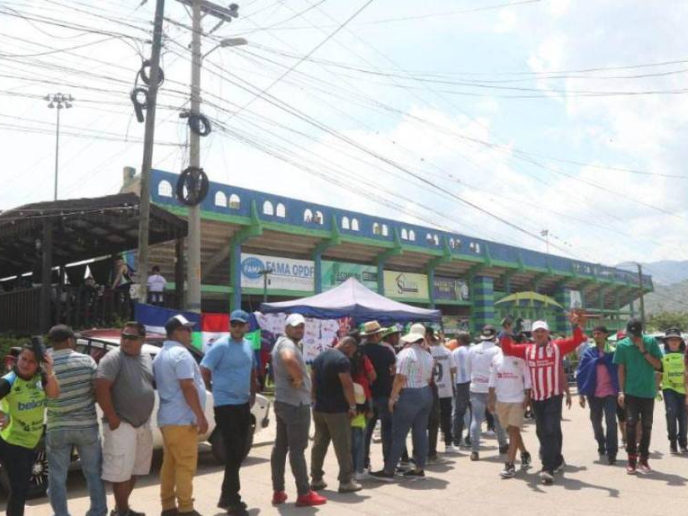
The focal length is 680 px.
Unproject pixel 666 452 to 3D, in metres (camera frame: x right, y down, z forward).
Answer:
(4.36, 2.63, 9.03)

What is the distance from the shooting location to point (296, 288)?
1072 inches

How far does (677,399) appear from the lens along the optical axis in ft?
29.3

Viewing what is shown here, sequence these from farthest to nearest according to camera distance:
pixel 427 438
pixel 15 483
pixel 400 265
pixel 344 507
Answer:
pixel 400 265 > pixel 427 438 > pixel 344 507 > pixel 15 483

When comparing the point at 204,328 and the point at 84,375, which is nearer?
the point at 84,375

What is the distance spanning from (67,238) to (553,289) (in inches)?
1506

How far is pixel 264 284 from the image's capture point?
79.0 ft

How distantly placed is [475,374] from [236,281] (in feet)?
53.4

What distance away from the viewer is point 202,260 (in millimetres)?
25938

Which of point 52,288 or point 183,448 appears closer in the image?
point 183,448

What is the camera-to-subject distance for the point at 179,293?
16805 mm

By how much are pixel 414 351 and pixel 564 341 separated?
66.3 inches

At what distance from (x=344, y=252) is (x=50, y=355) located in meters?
24.4

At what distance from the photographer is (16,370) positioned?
5.27 m

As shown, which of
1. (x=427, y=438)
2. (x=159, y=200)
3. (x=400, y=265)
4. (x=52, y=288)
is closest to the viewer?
(x=427, y=438)

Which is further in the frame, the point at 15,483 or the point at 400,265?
the point at 400,265

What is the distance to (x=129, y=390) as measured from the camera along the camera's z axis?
5534 millimetres

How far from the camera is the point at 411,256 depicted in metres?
33.1

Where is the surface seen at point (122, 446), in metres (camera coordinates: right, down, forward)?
(-1.78, 1.52, 5.50)

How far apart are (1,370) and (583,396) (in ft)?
35.0

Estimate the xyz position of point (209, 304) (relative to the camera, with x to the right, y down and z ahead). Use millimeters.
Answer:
(-5757, 1995, 29309)

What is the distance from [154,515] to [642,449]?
5313mm

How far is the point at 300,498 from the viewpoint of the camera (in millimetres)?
6334
